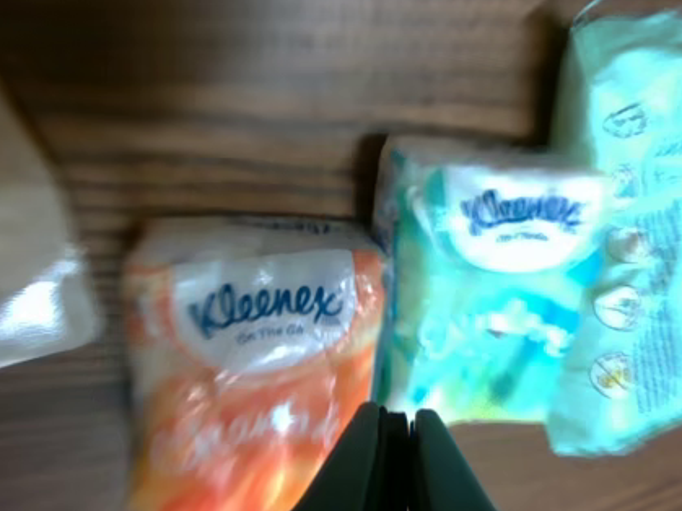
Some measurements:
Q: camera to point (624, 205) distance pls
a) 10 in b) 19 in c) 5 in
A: c
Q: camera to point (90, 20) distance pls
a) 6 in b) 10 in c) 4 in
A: c
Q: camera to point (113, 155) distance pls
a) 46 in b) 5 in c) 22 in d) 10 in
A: b
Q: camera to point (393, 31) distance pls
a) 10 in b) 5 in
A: b
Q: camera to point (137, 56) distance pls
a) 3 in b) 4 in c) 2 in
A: b
